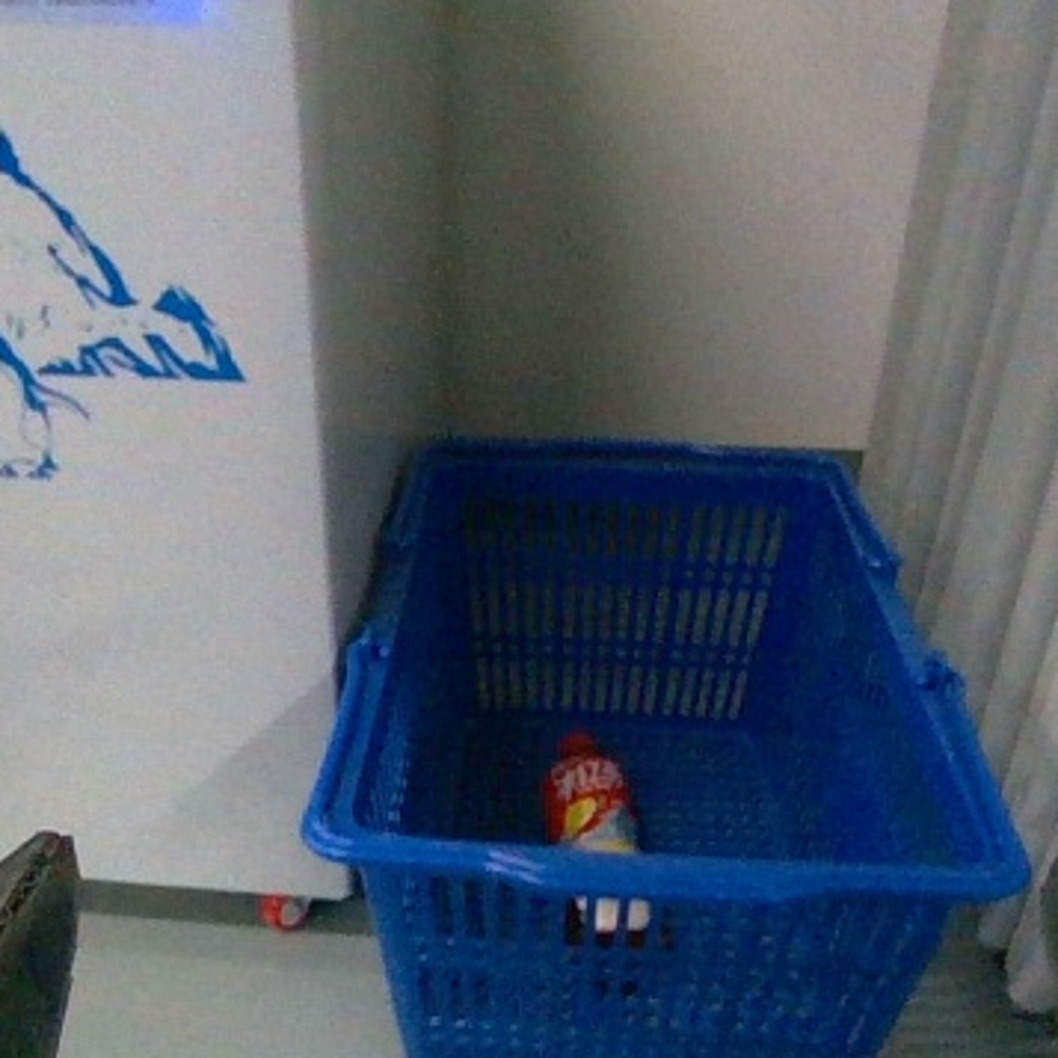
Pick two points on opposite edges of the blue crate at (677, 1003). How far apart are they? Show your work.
Actual size ≈ 32.9 cm
Opposite edges: (325, 758), (1005, 807)
Apparent size = √((1005 - 325)² + (807 - 758)²) = 682 px
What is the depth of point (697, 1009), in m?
0.65
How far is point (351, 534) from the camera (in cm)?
68.4
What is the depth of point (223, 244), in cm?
55.1
